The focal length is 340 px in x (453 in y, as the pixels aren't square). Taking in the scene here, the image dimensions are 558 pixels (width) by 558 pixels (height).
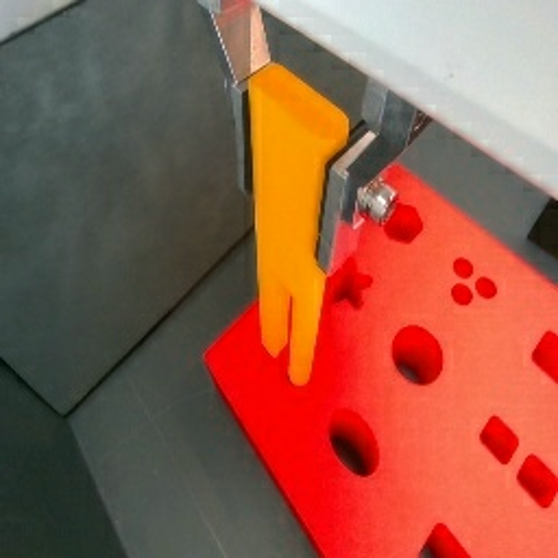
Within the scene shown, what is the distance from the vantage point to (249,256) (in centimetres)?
36.2

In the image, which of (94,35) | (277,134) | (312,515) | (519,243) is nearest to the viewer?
(277,134)

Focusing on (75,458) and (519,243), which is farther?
(519,243)

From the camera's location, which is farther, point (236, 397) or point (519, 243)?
point (519, 243)

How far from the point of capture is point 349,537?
0.660 feet

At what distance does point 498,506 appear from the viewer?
0.201 m

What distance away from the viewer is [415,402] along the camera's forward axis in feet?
0.762

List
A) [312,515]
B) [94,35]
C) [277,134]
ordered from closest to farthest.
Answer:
[277,134] < [312,515] < [94,35]

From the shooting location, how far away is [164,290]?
1.079 feet

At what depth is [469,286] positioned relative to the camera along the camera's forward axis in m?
0.267

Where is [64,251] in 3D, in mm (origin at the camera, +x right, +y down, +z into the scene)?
(-176, -19, 286)

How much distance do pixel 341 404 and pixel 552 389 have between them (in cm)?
14.2

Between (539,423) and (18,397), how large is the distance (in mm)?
375

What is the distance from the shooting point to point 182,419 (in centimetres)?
29.2

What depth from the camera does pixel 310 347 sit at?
201mm

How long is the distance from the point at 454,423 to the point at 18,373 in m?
0.333

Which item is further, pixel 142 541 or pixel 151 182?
pixel 151 182

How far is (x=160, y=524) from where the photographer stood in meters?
0.257

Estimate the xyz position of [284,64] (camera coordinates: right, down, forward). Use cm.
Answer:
(1.3, -18.0, 37.6)

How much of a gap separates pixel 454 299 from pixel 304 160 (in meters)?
0.211

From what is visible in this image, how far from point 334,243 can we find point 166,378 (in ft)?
0.767

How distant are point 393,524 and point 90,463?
0.237 meters

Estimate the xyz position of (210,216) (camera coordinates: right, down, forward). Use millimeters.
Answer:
(-63, -49, 346)
